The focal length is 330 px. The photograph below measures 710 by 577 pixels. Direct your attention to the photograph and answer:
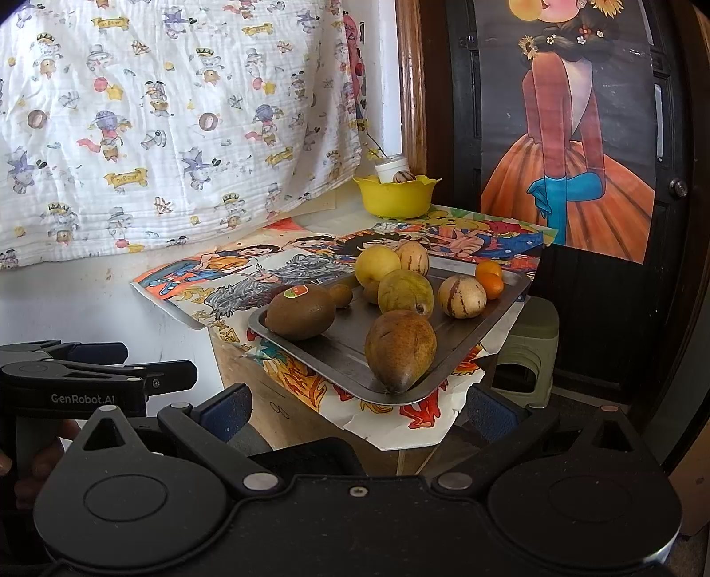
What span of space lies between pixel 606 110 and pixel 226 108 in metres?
1.018

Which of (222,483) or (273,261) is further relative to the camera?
(273,261)

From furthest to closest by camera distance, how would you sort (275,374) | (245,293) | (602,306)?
(602,306), (245,293), (275,374)

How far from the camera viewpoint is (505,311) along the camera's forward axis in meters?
0.318

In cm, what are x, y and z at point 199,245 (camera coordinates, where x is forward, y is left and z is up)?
(56.0, 29.7, 11.4)

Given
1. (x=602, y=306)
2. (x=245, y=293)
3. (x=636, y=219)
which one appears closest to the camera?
(x=245, y=293)

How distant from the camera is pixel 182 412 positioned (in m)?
0.083

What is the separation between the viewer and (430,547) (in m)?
0.040

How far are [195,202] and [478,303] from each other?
462 mm

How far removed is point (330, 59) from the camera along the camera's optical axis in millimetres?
642

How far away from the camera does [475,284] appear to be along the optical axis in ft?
1.047

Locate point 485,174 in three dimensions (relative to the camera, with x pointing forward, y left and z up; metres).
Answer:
(0.979, -0.416, 0.434)

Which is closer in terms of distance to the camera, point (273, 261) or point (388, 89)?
point (273, 261)

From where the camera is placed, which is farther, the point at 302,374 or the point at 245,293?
the point at 245,293

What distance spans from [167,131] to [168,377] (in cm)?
45.0

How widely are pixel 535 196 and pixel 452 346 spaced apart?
876mm

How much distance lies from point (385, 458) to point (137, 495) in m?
0.405

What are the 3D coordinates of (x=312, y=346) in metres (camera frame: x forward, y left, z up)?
(0.296, 0.042, -0.036)

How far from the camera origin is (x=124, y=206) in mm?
401

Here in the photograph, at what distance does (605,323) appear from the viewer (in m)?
0.910

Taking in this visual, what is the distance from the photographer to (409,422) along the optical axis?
214 millimetres

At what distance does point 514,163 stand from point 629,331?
0.697m

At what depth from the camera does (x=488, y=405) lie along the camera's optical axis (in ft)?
0.348
